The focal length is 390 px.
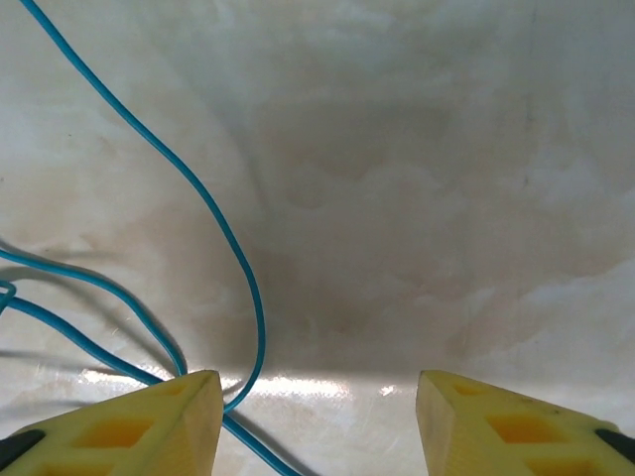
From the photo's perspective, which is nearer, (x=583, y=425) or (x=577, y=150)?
(x=583, y=425)

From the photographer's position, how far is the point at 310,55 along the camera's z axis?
0.094 metres

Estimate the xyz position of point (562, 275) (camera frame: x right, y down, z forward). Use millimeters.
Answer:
(64, 9, 102)

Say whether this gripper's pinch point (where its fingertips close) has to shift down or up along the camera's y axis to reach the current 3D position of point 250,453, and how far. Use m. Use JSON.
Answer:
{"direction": "down", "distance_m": 0.027}

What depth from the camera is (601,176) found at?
97 mm

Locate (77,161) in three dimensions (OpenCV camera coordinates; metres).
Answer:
(-0.063, -0.021, 0.101)

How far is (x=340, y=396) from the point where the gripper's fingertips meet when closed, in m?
0.019

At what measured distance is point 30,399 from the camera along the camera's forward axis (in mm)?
113

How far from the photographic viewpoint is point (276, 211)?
0.101 metres

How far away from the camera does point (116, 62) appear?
3.79 inches

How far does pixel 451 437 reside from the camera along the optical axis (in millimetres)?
71

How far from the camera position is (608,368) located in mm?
106

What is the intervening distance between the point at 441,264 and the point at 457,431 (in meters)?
0.045

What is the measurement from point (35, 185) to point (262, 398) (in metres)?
0.084

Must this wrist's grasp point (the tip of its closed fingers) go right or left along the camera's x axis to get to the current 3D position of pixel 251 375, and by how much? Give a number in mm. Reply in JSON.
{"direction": "left", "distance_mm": 19}

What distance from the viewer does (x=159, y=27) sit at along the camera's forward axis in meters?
0.094

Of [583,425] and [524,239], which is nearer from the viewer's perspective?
[583,425]

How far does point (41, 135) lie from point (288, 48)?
0.068m

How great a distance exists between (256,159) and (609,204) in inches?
3.56

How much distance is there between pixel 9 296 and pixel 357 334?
9.7 centimetres

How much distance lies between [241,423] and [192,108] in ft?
0.289

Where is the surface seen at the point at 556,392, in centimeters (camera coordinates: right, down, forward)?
(6.6, 4.2, 10.7)

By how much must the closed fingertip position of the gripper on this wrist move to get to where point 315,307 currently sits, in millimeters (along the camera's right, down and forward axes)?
(-1, -18, 12)

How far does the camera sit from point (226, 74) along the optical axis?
96 mm
